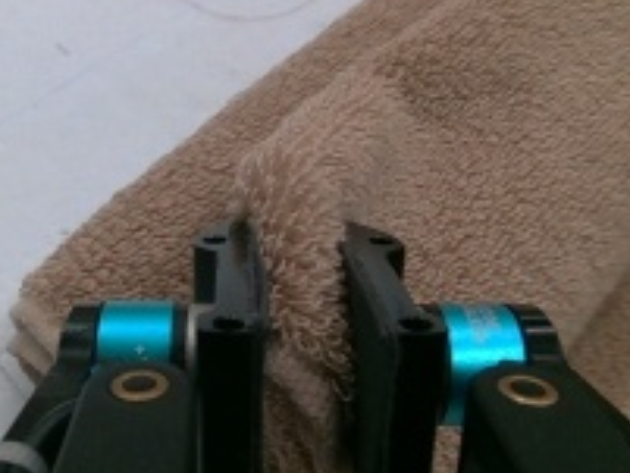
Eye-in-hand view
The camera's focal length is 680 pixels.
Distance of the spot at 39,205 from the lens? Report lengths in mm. Estimated at 169 mm.
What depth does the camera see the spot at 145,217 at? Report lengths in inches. That's 5.1 in.
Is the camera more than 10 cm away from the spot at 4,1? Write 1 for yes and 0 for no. 1
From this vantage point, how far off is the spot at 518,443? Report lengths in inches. Its depth is about 2.5 in.
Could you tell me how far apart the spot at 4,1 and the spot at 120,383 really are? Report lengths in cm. It's about 18.5 cm.
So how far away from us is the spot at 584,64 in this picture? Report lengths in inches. It's roughly 7.1 in from the lens.
